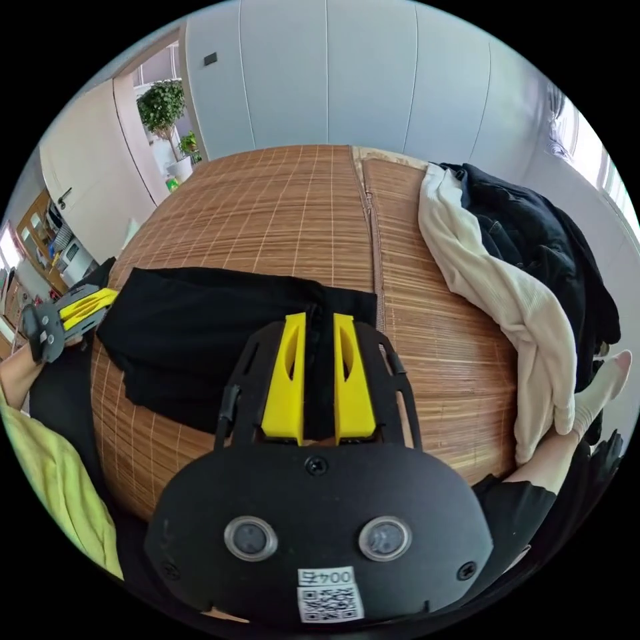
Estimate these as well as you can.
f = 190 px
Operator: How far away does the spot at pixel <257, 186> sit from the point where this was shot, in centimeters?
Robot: Maybe 45.5 cm.
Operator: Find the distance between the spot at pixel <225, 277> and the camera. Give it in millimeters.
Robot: 271 mm, roughly.
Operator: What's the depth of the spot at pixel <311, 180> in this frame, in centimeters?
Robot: It's roughly 45.6 cm from the lens.
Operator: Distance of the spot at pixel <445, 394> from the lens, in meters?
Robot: Depth: 0.203 m.
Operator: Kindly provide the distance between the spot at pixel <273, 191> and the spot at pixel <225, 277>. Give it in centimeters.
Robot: About 33.9 cm, straight-line.
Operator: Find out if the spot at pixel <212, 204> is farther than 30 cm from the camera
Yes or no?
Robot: Yes.
